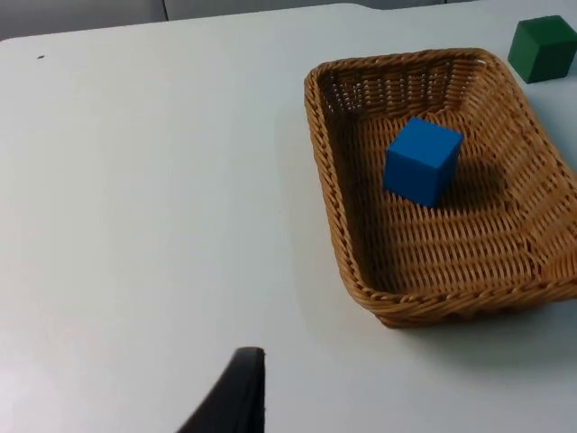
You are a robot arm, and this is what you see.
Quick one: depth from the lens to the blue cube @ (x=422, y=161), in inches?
18.6
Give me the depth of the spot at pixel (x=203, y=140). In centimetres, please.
60.0
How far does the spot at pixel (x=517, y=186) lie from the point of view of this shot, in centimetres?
50.2
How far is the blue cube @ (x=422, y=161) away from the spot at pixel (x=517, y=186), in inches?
3.9
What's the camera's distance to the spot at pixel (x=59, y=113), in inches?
25.3
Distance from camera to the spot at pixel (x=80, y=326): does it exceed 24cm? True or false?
true
